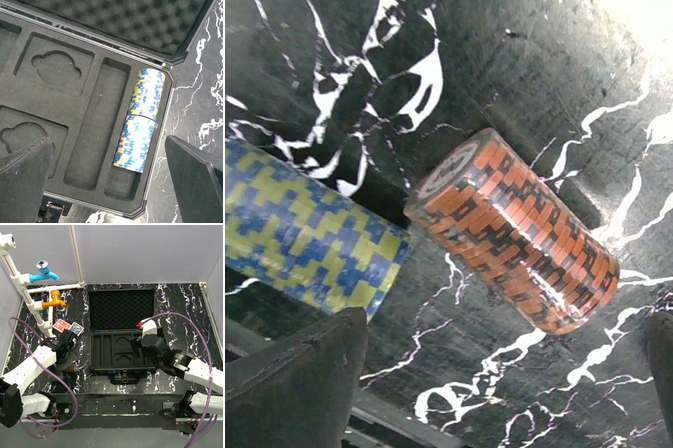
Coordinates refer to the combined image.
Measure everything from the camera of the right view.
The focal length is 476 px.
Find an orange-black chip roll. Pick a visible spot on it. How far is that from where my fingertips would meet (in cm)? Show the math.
Where the fingertips would meet: pixel (504, 322), depth ~ 14.9 cm
Orange-black chip roll: pixel (509, 230), depth ~ 14.6 cm
Forward = object depth - fingertip depth = 14.6 - 14.9 = -0.3 cm
Right of the fingertips ~ 0.2 cm
Down from the fingertips ~ -2.8 cm
Straight-line distance = sqrt(forward**2 + right**2 + down**2) = sqrt((-0.3)**2 + 0.2**2 + (-2.8)**2) = 2.8 cm
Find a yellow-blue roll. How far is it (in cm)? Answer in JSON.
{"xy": [290, 225], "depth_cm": 14.7}
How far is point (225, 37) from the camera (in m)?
0.151
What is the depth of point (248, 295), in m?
0.203
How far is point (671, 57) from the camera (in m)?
0.157
